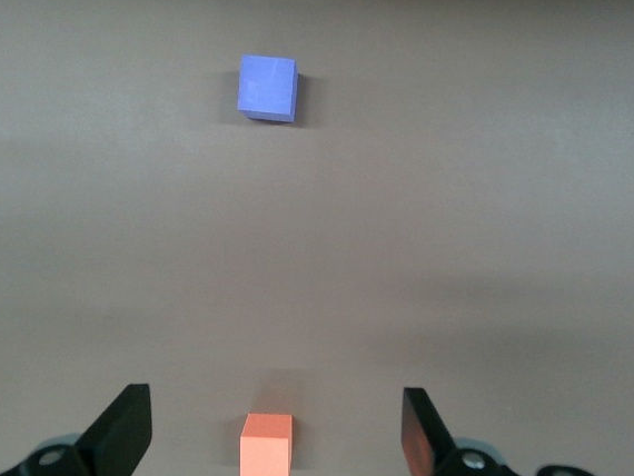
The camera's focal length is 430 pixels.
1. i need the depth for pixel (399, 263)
about 55.5 cm
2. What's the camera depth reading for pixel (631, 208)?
about 54.5 cm
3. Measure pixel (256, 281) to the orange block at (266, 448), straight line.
about 20.8 cm
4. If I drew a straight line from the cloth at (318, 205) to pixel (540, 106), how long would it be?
cloth not found
